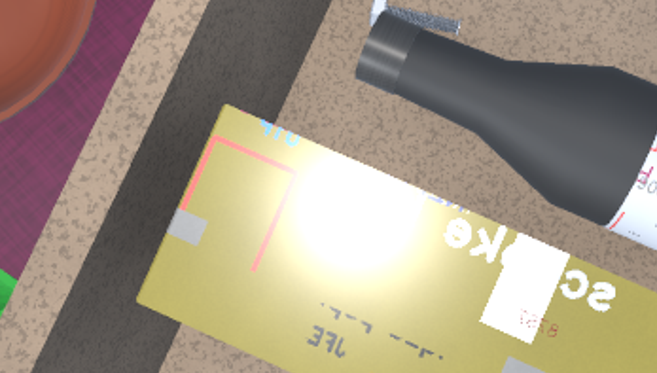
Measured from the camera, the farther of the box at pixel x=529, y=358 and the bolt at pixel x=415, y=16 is the bolt.
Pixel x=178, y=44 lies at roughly 29 cm from the camera.
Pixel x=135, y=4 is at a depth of 47 cm.
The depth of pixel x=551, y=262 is 28 cm.
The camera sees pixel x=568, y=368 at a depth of 27 cm.
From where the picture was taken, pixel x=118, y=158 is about 29 cm away.
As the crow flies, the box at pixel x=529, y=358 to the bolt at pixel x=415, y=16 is 21 cm.
